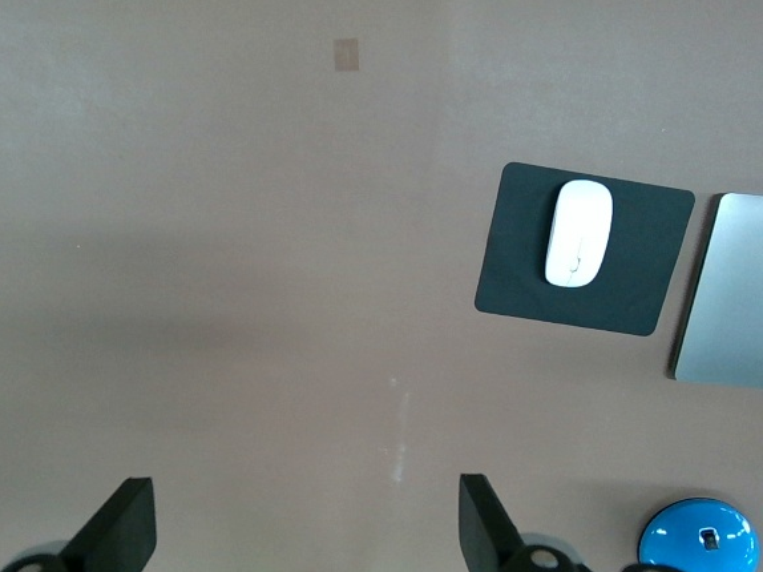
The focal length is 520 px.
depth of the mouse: 52.3 cm
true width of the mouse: 6.0 cm
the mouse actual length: 11.0 cm
